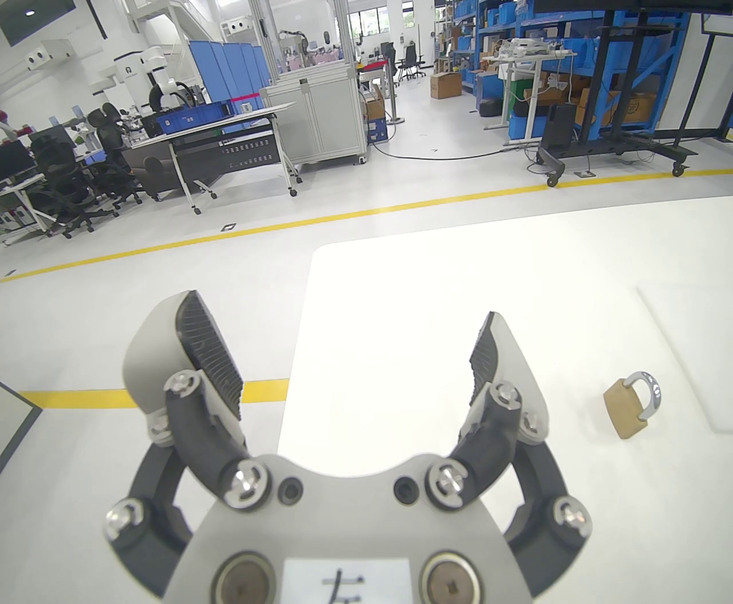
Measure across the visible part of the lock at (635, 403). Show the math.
True size ≈ 4.2 cm
Opposite edges: (623, 379), (646, 426)
Size in pixels = √((646 - 623)² + (426 - 379)²) = 52 px
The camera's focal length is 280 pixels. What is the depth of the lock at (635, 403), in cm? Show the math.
Depth = focal length × true size / size in pixels = 280 × 4.2 / 52 = 22.6 cm
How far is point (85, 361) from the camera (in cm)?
147.3
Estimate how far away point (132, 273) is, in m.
2.094
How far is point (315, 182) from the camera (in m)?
2.759
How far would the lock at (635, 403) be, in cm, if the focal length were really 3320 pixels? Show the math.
Depth = focal length × true size / size in pixels = 3320 × 4.2 / 52 = 268.2 cm
